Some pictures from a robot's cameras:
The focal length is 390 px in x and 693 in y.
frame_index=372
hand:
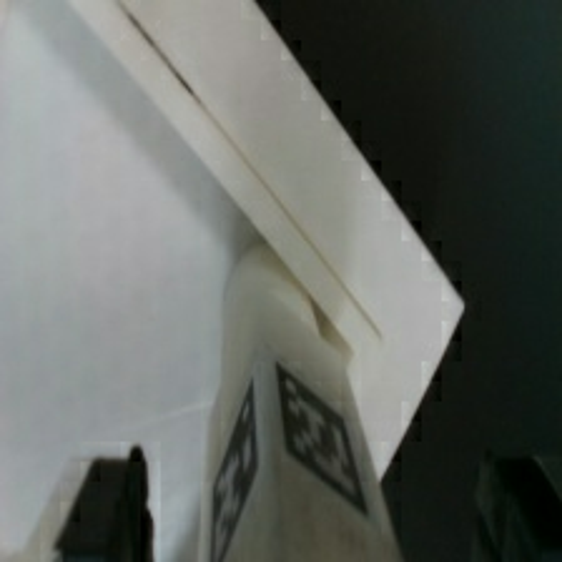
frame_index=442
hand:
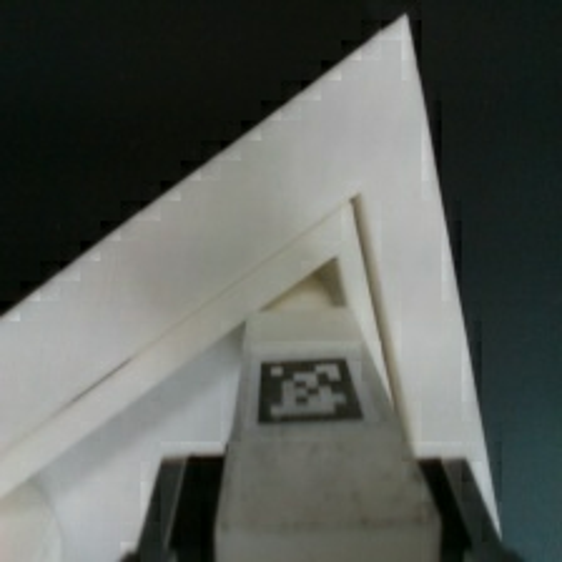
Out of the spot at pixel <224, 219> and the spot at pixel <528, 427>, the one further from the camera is the spot at pixel <528, 427>.
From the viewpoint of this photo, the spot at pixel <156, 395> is 14.6 cm away.
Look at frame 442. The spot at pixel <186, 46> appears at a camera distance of 13.2 cm.
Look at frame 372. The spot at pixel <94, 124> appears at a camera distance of 13.0 cm.
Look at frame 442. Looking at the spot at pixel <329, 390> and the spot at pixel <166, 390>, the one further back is the spot at pixel <166, 390>.
